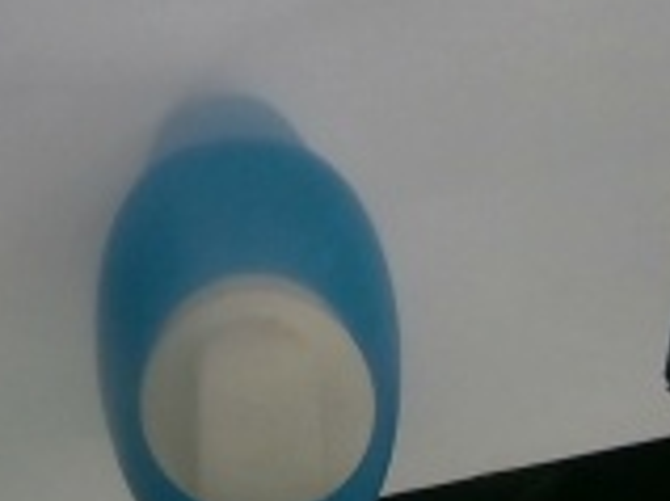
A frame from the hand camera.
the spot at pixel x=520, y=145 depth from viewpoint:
339 mm.
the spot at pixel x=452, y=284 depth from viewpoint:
346 mm.
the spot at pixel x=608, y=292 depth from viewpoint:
361 mm.
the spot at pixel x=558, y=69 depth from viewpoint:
337 mm.
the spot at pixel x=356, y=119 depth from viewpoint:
317 mm.
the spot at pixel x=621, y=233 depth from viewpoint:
357 mm.
